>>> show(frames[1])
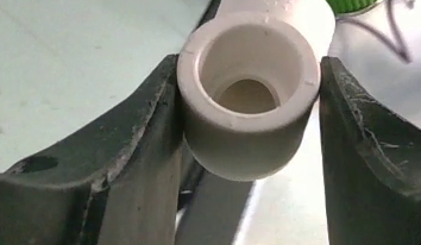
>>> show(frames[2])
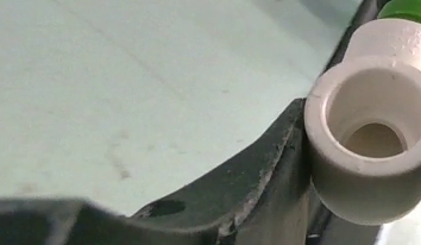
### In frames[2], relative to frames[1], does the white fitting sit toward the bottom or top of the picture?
bottom

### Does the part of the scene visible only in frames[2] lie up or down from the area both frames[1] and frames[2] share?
up

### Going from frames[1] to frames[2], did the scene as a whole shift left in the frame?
no

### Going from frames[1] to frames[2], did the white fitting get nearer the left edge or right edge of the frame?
right edge

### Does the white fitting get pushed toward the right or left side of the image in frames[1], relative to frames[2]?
left

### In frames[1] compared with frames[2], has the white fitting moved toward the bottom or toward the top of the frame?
toward the top

